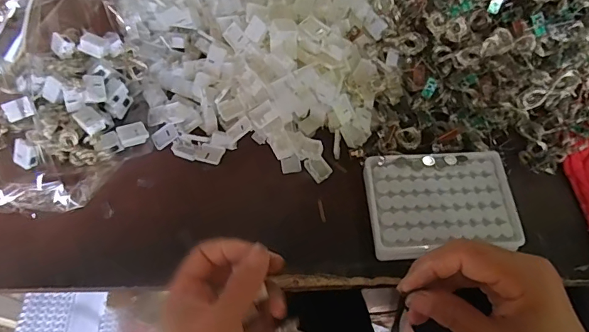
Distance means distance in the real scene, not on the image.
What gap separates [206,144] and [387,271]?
0.216 meters

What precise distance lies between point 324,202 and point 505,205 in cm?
16.7

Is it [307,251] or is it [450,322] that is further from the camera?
[307,251]

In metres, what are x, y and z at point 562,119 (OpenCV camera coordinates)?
(0.275, -0.048, 0.448)

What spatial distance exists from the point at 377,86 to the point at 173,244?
0.256m

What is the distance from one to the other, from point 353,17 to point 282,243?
0.242 metres

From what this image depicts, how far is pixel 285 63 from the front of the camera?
430 mm

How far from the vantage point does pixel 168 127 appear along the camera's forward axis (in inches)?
18.04

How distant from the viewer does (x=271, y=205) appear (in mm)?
429

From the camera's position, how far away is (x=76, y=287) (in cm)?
40.1

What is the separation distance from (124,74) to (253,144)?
6.55 inches

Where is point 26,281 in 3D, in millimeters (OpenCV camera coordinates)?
(-244, 105, 398)

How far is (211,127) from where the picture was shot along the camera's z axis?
0.455m

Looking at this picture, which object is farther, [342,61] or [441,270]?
[342,61]

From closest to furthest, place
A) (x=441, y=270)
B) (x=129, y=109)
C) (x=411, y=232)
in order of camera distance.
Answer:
(x=441, y=270) → (x=411, y=232) → (x=129, y=109)

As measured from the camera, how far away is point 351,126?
44.6 cm

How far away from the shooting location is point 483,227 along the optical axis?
0.393m

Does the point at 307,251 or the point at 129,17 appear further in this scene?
the point at 129,17

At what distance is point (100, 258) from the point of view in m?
0.402

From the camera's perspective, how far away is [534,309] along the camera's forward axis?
9.83 inches

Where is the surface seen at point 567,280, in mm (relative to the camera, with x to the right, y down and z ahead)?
(249, 105, 400)

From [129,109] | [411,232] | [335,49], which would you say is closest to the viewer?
[411,232]

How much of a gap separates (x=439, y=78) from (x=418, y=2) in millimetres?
77
